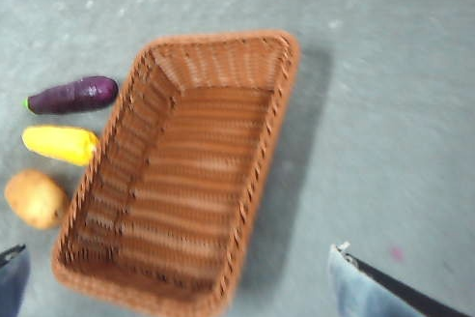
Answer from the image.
Can you tell me the distance from the gripper's fingers to the tan potato?
[A] 40.4 centimeters
[B] 19.9 centimeters
[A] 40.4 centimeters
Tell me the sideways distance I'd have to cover to line up with the brown wicker basket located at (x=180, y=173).
1.0 centimeters to the left
Would the gripper still be short of the brown wicker basket after advancing 17 centimeters in the direction it points?
[A] No
[B] Yes
[B] Yes
